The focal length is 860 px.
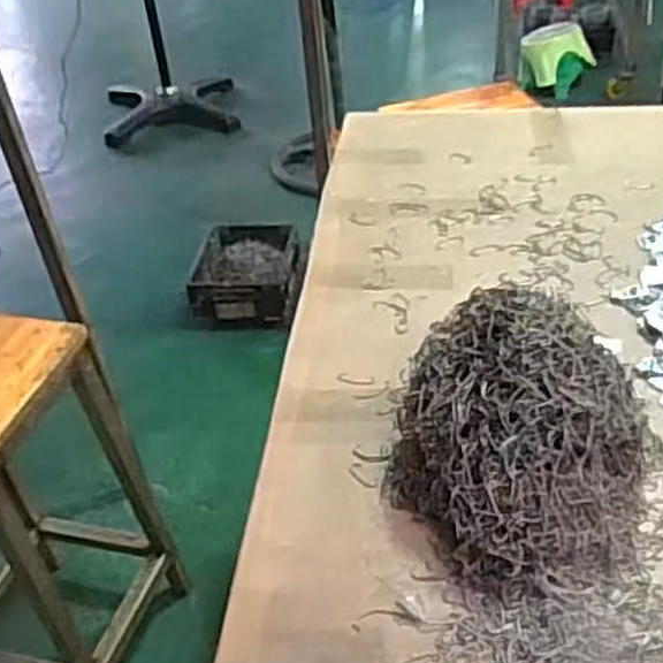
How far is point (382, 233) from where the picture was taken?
105.4 cm

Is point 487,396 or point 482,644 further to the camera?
point 487,396

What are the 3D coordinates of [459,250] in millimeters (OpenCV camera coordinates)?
(153, -93, 1019)

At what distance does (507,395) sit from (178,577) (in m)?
1.061

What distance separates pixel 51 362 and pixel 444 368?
69.7 centimetres

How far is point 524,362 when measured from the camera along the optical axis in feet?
2.182

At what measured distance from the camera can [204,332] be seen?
7.406 ft

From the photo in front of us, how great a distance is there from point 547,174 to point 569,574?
663 mm

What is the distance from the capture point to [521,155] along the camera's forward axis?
3.921 ft

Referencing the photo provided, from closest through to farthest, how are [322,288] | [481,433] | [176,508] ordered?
[481,433] < [322,288] < [176,508]

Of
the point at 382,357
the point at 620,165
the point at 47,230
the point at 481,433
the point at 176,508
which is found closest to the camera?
the point at 481,433

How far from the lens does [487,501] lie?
635 mm

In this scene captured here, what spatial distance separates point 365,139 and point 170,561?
2.601 ft

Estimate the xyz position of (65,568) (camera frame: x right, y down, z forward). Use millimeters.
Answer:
(-517, 462, 1656)

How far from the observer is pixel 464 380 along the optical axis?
680mm

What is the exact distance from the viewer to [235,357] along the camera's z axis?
2.134 m

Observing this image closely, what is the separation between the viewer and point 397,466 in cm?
72.0

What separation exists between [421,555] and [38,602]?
2.460 feet

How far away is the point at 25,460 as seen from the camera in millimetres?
1722

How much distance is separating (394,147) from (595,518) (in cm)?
72.6

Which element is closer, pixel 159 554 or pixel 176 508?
pixel 159 554

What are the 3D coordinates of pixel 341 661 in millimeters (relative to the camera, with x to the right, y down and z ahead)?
(7, 238, 594)

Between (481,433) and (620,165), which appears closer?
(481,433)
